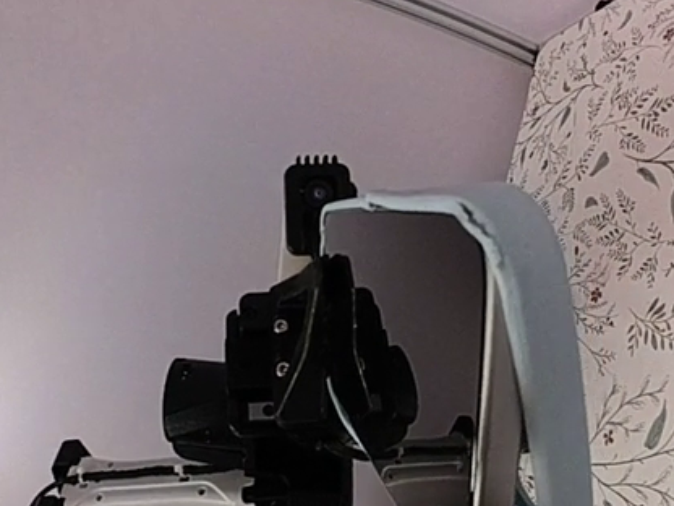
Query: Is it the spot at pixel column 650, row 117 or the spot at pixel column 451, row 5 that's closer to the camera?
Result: the spot at pixel column 650, row 117
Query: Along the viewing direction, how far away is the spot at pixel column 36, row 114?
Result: 67.4 cm
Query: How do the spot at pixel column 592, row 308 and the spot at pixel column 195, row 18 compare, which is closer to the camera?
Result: the spot at pixel column 592, row 308
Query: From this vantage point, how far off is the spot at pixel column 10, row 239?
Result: 67.2 cm
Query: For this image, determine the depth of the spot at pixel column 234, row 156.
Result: 71.8 cm
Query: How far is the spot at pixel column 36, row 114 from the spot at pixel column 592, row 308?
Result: 71.7 cm
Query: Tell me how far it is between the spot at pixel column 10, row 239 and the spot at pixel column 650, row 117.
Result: 76.9 cm
